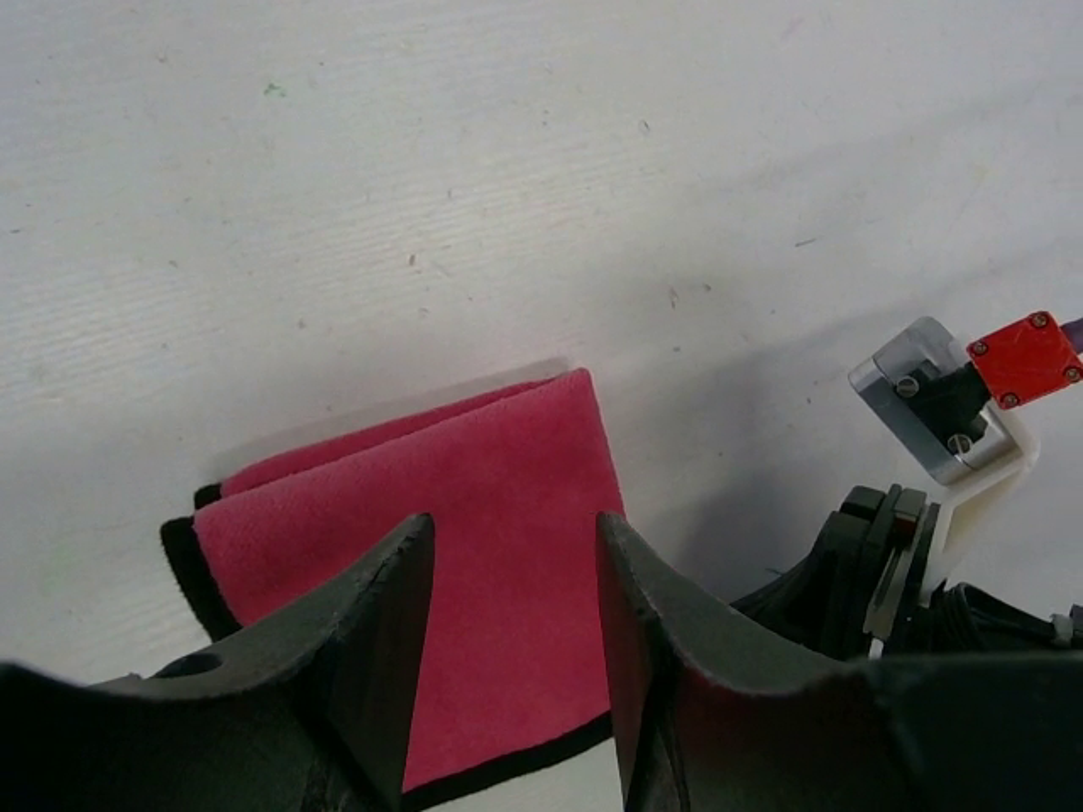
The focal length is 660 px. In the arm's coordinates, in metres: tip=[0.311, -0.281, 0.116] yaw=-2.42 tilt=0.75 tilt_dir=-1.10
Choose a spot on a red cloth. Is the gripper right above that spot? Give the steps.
Red cloth: pixel (510, 466)
Spot straight below the gripper: (472, 454)
Offset right in the image ~ 0.014 m
Offset up in the image ~ -0.005 m
Image right, in the arm's axes = (cos(yaw), sin(yaw)) = (cos(-2.42), sin(-2.42)) = (-0.751, -0.661)
Image up, in the arm's axes = (-sin(yaw), cos(yaw)) = (0.661, -0.751)
Move = offset right * image right + offset up * image up = 0.014 * (-0.751, -0.661) + (-0.005) * (0.661, -0.751) = (-0.014, -0.005) m
Goal = tip + move = (0.311, -0.281) + (-0.014, -0.005) = (0.297, -0.286) m
Distance to move = sqrt((-0.014)**2 + (-0.005)**2) = 0.015 m
Lined up (within 0.02 m)? 0.015 < 0.02, so yes
